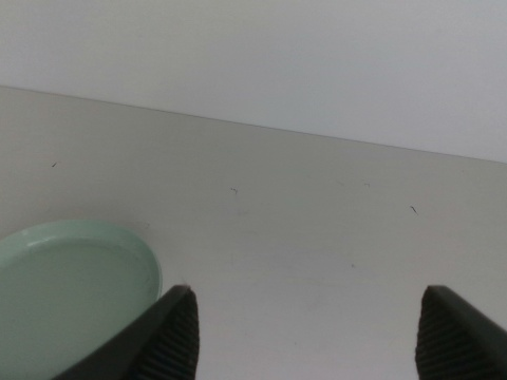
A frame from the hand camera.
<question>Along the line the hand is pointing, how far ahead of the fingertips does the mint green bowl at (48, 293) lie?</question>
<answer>28.8 centimeters</answer>
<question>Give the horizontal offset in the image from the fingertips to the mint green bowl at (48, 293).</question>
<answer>23.2 centimeters left</answer>
